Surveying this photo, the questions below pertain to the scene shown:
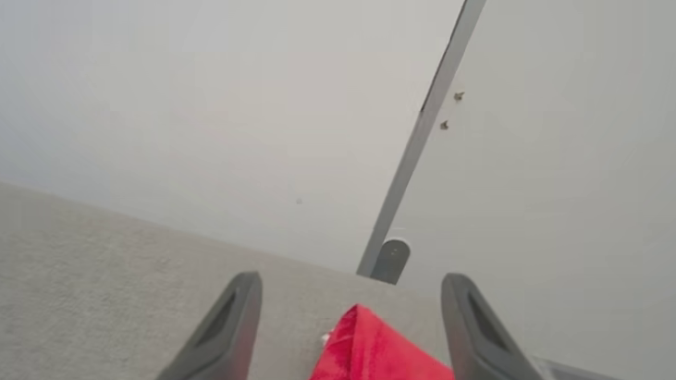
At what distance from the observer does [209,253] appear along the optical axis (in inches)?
14.58

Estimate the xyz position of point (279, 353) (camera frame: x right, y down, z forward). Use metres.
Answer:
(-0.039, 0.111, 0.306)

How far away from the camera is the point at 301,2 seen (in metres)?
0.457

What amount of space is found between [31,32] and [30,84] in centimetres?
5.7

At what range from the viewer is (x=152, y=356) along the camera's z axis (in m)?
0.274

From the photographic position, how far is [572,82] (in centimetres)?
57.6

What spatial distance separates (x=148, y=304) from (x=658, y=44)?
0.636m

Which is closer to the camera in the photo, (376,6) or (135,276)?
(135,276)

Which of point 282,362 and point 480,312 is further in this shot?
point 282,362

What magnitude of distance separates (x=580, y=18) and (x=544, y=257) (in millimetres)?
362

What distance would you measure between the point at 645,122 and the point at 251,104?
52.3cm

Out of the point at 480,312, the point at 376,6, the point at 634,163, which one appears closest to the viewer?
the point at 480,312

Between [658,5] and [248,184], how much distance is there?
1.755 feet

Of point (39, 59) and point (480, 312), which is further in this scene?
point (39, 59)

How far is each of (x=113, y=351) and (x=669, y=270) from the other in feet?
2.674

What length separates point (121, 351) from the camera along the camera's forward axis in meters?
0.270

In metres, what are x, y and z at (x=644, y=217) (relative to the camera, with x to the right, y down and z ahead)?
(0.466, 0.042, 0.679)

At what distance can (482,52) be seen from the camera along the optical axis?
1.813 ft

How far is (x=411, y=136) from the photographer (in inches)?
21.11

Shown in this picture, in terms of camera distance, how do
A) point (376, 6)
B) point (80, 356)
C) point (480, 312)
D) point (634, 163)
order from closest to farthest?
point (480, 312) → point (80, 356) → point (376, 6) → point (634, 163)

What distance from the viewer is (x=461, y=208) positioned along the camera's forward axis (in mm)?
678

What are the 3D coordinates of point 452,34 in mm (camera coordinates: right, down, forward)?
(121, -163, 483)

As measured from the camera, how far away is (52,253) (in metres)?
0.321
